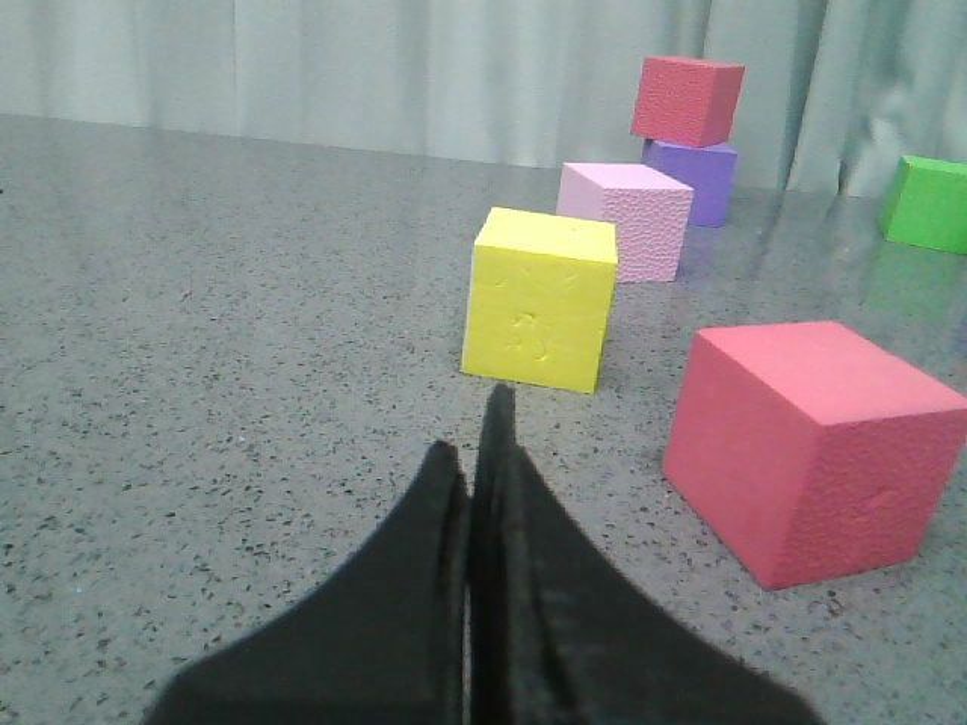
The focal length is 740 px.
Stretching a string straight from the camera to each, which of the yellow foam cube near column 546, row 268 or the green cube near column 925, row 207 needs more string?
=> the green cube
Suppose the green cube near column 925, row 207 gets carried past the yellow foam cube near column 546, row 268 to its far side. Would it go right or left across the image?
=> left
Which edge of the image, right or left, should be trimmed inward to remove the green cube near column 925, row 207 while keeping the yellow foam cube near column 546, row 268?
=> right
